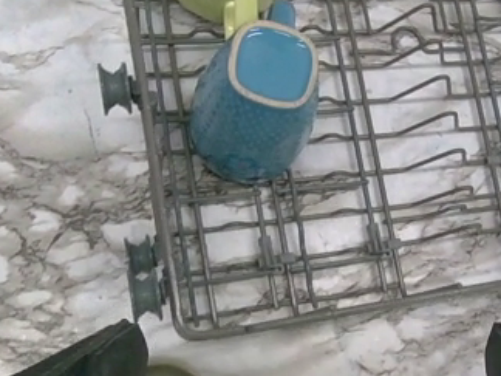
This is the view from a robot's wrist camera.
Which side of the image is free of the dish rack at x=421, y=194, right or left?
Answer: left
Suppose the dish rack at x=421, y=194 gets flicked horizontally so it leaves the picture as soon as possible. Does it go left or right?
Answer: right
